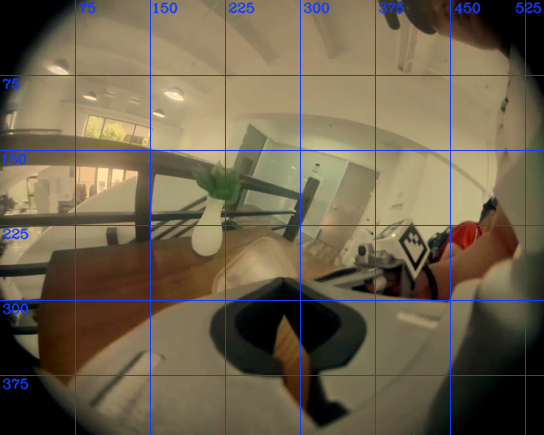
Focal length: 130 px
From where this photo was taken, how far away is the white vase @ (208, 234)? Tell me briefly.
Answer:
Around 38 centimeters.
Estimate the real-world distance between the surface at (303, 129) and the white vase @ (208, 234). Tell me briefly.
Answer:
I'd say 442 centimeters.
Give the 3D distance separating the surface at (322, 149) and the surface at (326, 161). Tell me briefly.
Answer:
roughly 39 centimeters
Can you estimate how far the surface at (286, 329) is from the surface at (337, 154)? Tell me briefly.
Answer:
approx 406 centimeters
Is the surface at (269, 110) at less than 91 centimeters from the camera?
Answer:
Nope.
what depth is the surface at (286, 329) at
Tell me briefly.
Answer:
Close to 27 centimeters.
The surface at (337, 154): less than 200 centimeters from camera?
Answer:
Nope.
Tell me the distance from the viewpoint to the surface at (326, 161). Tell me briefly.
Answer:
Around 352 centimeters.
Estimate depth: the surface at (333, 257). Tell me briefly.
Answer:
The camera is 299 centimeters from the surface at (333, 257).
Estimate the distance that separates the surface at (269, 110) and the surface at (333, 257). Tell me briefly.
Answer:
Somewhere around 352 centimeters.
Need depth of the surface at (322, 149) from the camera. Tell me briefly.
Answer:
Its depth is about 349 centimeters.
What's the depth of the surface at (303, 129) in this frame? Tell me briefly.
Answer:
Close to 361 centimeters.
